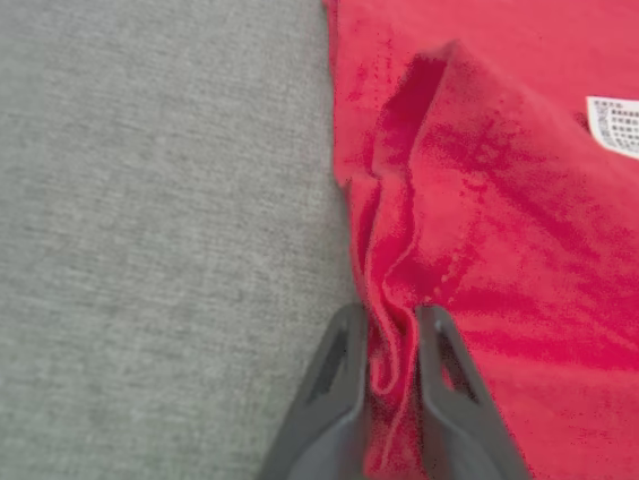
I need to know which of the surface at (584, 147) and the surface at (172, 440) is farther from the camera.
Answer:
the surface at (584, 147)
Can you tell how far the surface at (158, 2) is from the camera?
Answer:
17.1 centimetres
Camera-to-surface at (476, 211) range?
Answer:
12.8 centimetres
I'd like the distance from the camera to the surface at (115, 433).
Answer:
9.7 centimetres
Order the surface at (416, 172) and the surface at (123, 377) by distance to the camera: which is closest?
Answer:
the surface at (123, 377)
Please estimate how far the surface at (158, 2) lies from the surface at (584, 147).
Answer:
12.5 centimetres
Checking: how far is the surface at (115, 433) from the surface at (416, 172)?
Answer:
8.2 centimetres
